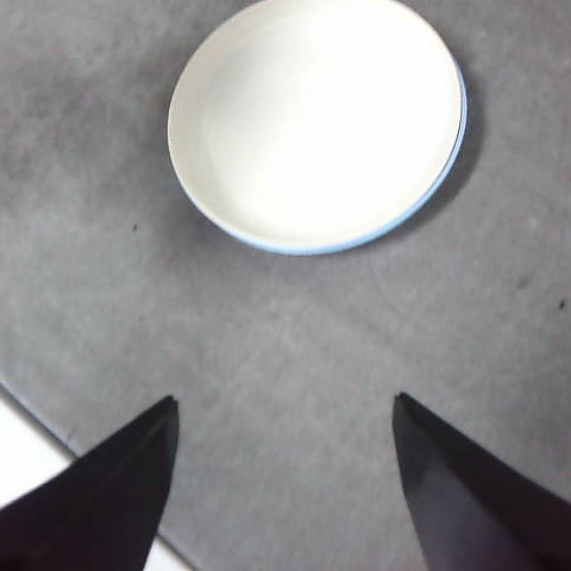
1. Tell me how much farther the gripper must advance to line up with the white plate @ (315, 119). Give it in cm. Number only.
31.3
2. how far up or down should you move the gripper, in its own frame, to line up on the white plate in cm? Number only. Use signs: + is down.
-4.2
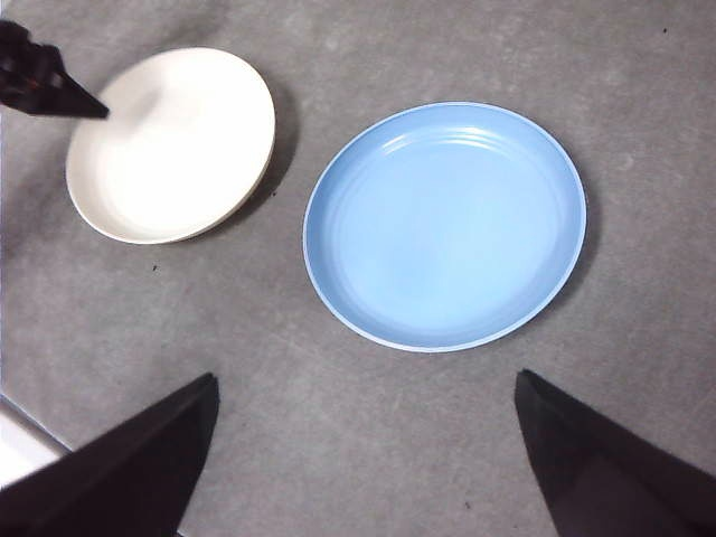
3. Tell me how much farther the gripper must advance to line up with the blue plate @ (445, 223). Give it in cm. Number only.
26.1
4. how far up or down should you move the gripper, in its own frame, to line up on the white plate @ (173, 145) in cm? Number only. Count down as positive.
-0.4
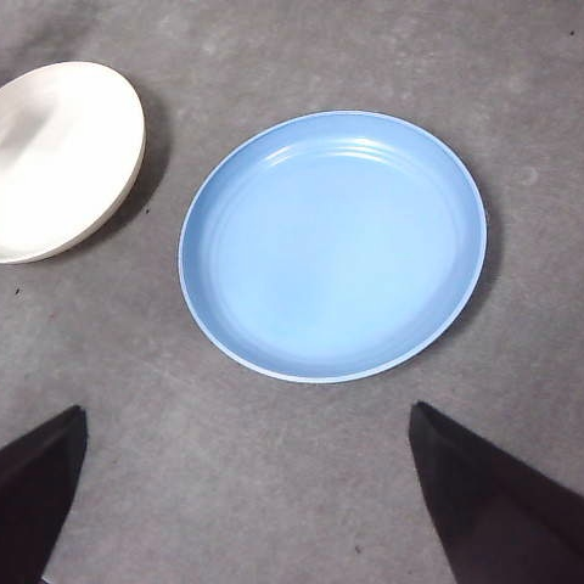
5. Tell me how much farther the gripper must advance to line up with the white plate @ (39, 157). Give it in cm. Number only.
39.5
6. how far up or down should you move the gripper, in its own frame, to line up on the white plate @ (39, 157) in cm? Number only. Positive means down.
-0.5
